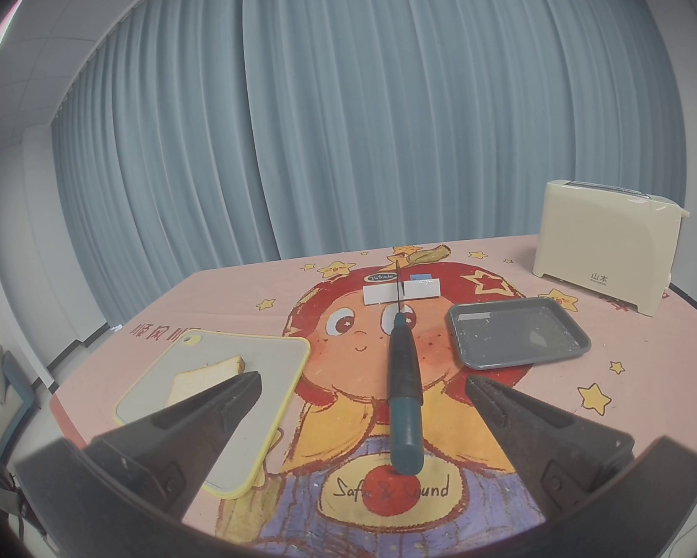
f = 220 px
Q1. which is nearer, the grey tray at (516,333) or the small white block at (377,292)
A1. The grey tray.

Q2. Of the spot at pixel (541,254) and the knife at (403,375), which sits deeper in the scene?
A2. The spot at pixel (541,254).

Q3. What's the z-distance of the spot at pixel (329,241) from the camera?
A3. About 1094 mm.

